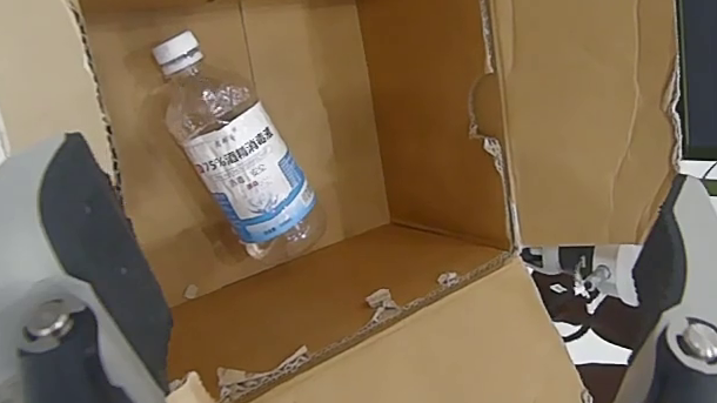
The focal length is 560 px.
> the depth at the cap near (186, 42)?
Roughly 34.4 cm from the viewpoint.
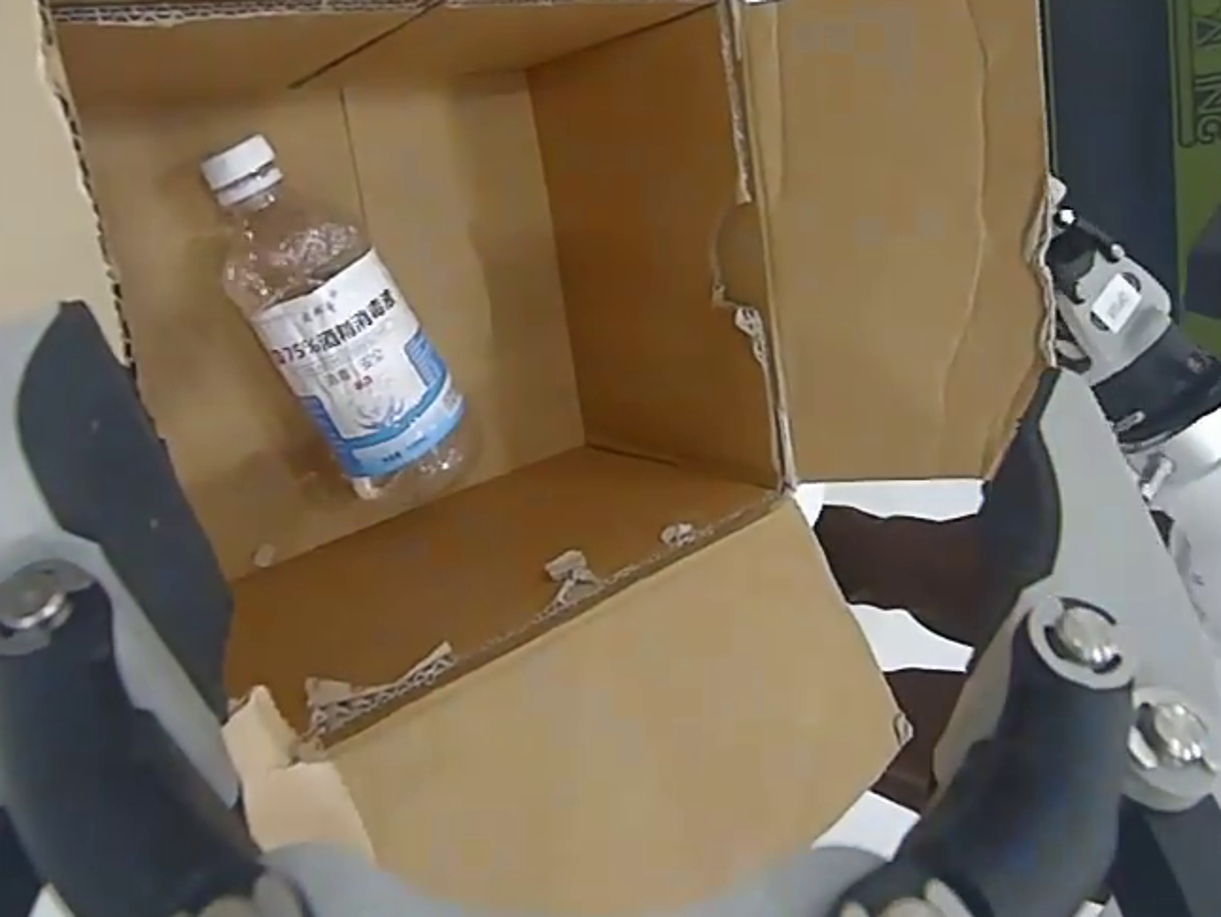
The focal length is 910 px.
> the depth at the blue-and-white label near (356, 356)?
Roughly 34.0 cm from the viewpoint.
